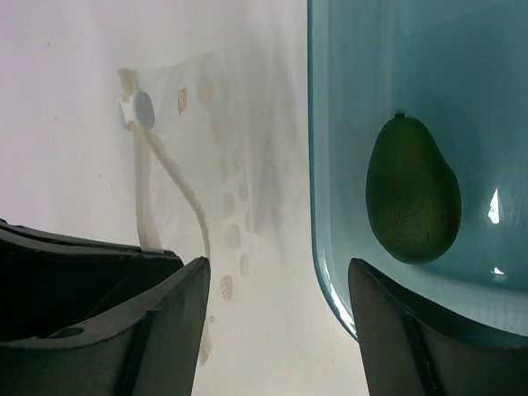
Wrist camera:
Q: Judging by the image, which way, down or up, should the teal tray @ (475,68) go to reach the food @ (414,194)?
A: Down
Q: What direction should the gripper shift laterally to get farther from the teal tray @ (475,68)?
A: Left
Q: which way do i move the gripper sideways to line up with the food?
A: Right
